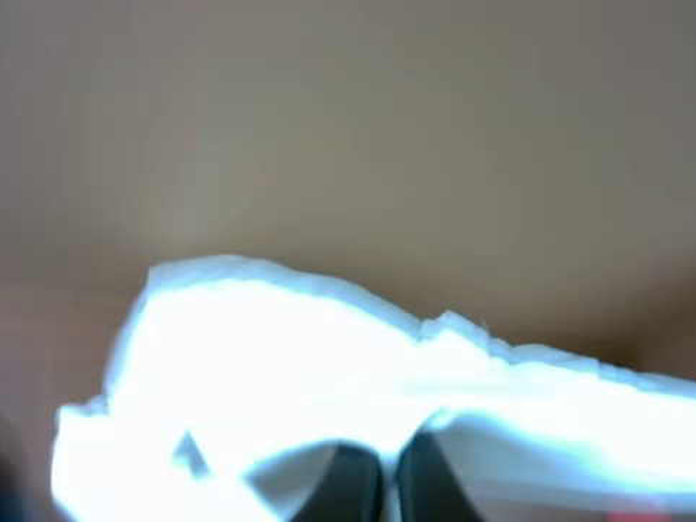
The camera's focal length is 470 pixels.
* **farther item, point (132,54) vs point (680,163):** Point (680,163)
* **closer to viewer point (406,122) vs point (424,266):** Point (406,122)
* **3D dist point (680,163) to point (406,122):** 34.8 cm
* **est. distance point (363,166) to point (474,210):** 15.7 cm
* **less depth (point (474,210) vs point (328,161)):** Point (328,161)
